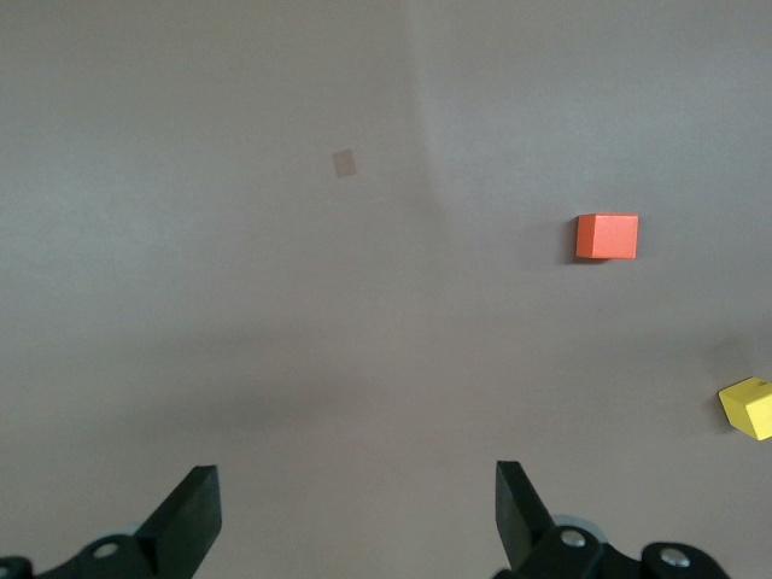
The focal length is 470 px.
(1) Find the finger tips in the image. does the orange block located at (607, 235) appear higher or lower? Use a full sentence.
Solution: The orange block located at (607, 235) is higher in the image.
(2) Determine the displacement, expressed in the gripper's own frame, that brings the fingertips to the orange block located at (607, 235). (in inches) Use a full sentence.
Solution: The fingertips will meet the orange block located at (607, 235) after a gripper-frame move of 9.8 inches to the right, 3.8 inches up and 14.1 inches forward.
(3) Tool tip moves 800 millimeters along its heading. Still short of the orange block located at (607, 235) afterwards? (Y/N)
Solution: N
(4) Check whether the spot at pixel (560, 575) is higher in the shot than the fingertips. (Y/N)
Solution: N.
